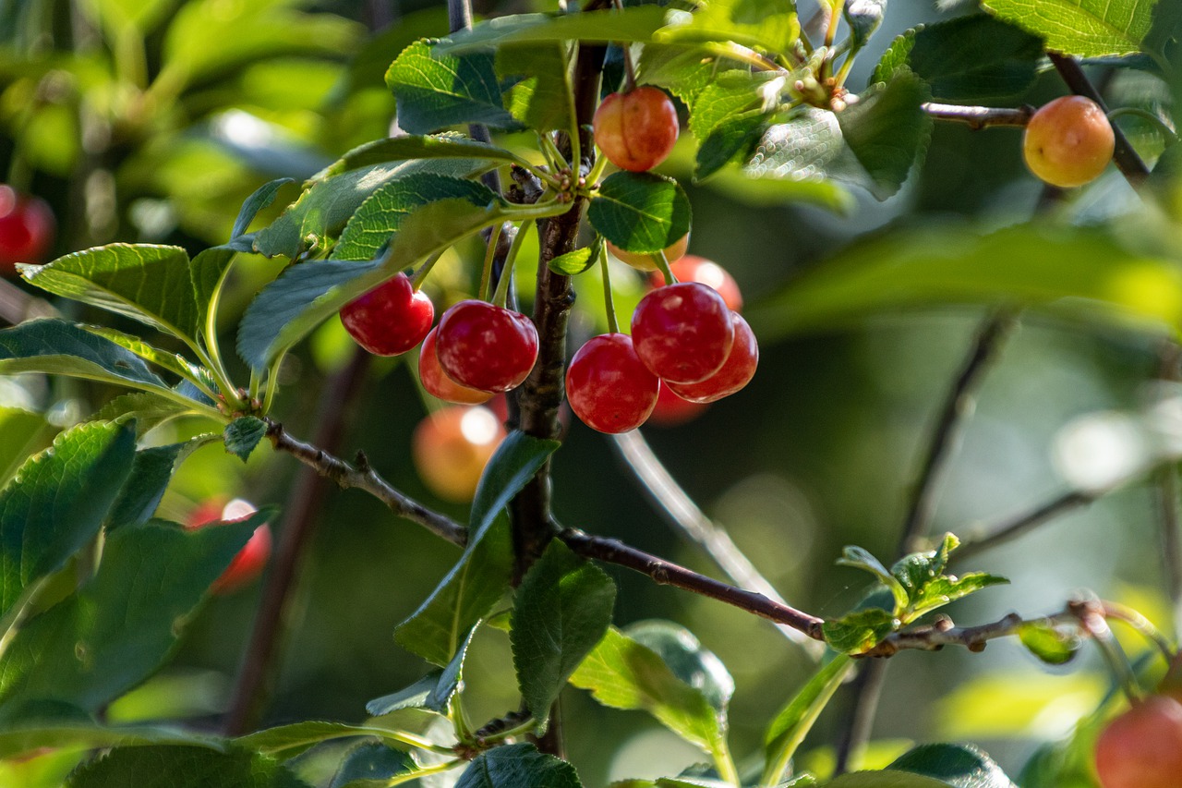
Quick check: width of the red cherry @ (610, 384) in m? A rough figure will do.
0.02 meters

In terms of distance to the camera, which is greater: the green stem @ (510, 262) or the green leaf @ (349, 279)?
the green stem

